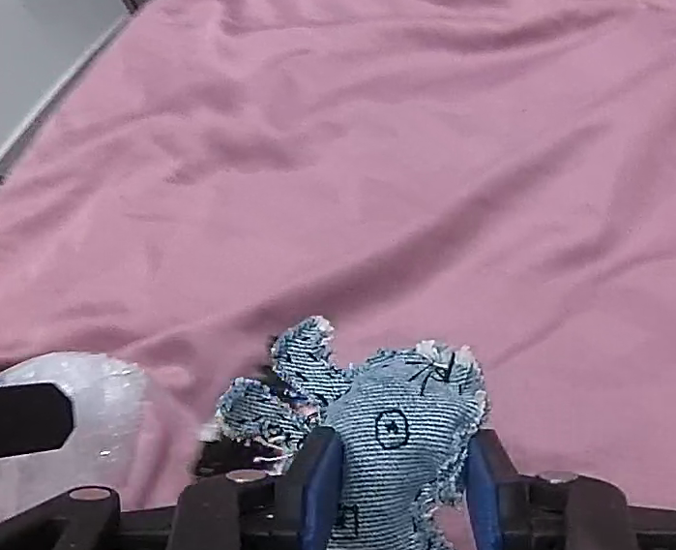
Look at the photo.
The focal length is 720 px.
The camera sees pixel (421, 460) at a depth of 13.3 cm.
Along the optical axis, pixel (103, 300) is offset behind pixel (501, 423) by 13.4 cm.
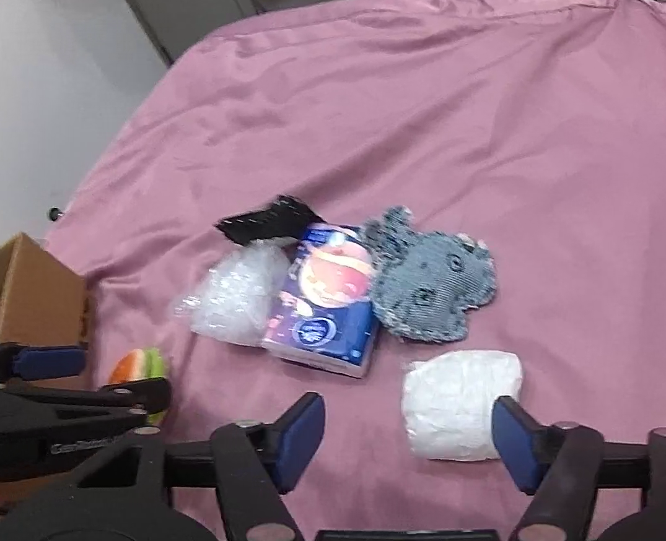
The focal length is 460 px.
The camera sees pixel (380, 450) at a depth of 19.6 cm.
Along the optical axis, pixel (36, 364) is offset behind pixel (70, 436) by 8.9 cm.
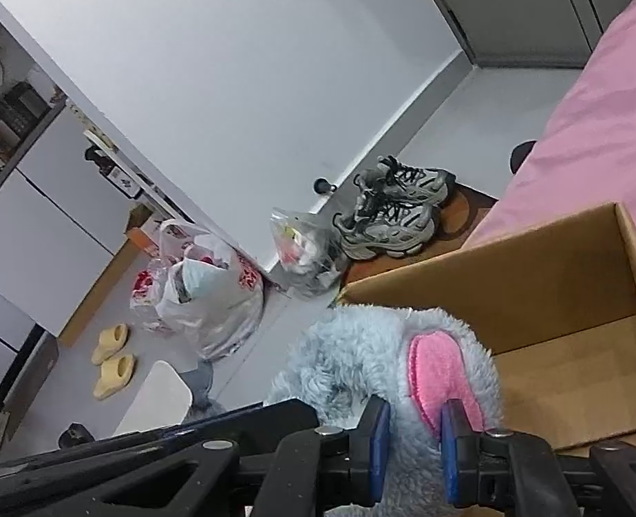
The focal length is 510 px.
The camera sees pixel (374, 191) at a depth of 119.5 cm.
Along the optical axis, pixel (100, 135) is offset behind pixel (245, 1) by 17.7 cm.
